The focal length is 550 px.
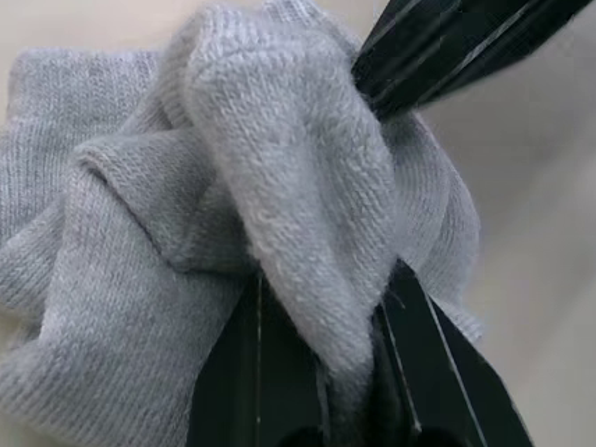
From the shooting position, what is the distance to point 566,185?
151 mm

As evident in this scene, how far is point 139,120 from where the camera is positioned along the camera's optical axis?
0.098 meters

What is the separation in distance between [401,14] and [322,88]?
0.040 metres

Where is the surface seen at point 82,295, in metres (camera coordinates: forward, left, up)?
(0.073, 0.029, -0.010)

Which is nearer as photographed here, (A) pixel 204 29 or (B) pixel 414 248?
(A) pixel 204 29

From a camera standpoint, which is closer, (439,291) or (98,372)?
(98,372)

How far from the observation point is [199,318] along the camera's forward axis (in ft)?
0.270

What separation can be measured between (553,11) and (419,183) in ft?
0.126

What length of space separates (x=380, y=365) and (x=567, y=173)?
0.113 metres

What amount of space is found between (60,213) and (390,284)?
0.171 ft

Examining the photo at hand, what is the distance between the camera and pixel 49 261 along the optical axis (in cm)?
8.1

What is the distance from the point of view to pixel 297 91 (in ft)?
0.226

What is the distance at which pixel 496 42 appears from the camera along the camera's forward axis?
101 millimetres

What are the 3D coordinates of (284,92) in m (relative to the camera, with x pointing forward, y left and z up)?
(0.067, 0.002, 0.016)

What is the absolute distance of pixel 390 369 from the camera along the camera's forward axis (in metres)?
0.063

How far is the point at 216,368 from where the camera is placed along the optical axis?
0.061m

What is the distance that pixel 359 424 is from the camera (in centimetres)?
6.7

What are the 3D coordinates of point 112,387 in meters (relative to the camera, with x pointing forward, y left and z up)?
(0.072, 0.025, -0.022)

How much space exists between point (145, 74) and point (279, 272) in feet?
0.206

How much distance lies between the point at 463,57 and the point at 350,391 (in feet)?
0.220
